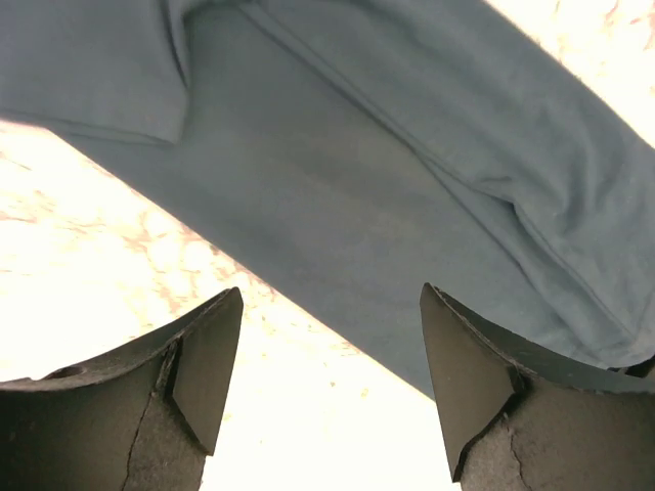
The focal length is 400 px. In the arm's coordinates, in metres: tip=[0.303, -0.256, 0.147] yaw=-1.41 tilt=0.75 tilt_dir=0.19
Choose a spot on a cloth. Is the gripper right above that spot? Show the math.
Cloth: pixel (372, 148)
Where the gripper would land: (337, 250)
Error right in the image ≈ 0.023 m
Error up in the image ≈ 0.068 m
Image right, in the arm's axes = (cos(yaw), sin(yaw)) = (cos(-1.41), sin(-1.41)) = (0.160, -0.987)
Image up, in the arm's axes = (-sin(yaw), cos(yaw)) = (0.987, 0.160)
Move = error right × image right + error up × image up = 0.023 × (0.160, -0.987) + 0.068 × (0.987, 0.160) = (0.071, -0.012) m
Target = tip + move = (0.303, -0.256) + (0.071, -0.012) = (0.374, -0.268) m
Distance to move = √(0.071² + (-0.012)²) = 0.072 m
Lined up (within 0.02 m)? 0.072 ≥ 0.02, so no
